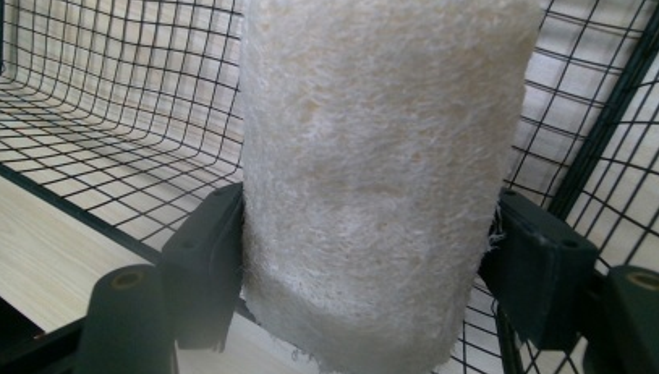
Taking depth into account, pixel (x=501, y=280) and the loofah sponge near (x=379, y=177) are 4.8 centimetres apart.
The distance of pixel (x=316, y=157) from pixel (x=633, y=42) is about 13.7 centimetres.
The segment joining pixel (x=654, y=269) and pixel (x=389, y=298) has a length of 13.2 centimetres.
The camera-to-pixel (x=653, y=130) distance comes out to 12.8 centimetres.
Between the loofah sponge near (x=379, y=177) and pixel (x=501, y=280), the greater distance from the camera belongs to pixel (x=501, y=280).
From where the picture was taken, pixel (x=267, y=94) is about 6.2 centimetres away.
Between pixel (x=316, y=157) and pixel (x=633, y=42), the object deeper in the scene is pixel (x=633, y=42).
